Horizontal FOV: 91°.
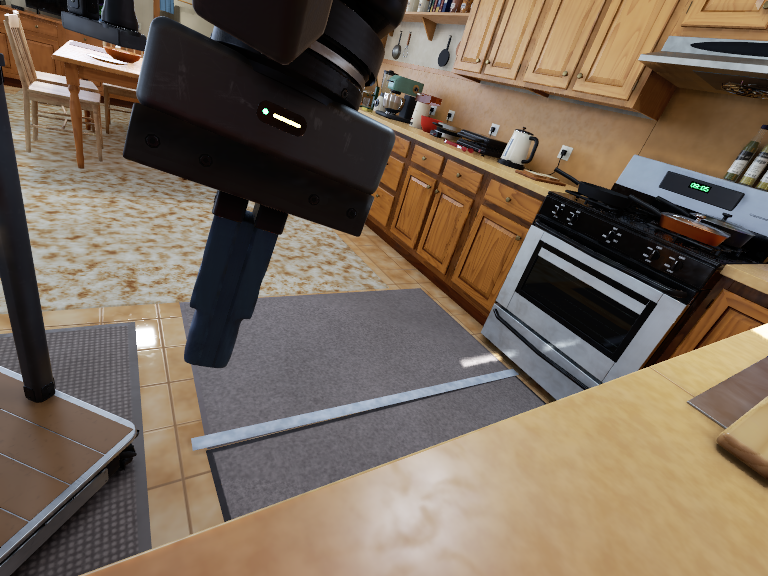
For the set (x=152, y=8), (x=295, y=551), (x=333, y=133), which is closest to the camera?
(x=333, y=133)

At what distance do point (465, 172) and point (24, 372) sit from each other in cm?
222.8

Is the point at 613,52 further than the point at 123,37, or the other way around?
the point at 613,52

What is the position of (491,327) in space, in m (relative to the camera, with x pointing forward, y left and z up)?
(2.166, -0.616, -0.226)

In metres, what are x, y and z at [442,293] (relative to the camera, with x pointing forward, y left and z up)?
(2.677, -0.414, -0.039)

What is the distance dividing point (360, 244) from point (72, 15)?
2538 mm

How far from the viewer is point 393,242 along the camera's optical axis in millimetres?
3176

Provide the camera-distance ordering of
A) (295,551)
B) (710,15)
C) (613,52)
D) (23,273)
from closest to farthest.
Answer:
(295,551), (23,273), (710,15), (613,52)

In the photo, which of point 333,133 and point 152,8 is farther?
point 152,8

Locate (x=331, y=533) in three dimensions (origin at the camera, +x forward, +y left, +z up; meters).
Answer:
(0.200, 0.028, -0.130)

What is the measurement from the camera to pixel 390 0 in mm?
138

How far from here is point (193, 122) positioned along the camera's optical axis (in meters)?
0.138

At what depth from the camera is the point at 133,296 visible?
1.740 meters

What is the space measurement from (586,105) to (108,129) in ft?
14.145

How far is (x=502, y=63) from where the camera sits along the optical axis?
8.063 feet

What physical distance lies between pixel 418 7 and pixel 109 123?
11.355ft

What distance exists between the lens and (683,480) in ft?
1.013

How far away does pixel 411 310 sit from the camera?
7.652ft

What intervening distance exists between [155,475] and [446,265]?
1.952 metres

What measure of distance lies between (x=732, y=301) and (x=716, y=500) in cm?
145.5

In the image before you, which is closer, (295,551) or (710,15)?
(295,551)

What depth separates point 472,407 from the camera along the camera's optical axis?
1705 mm

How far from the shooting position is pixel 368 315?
2.147m
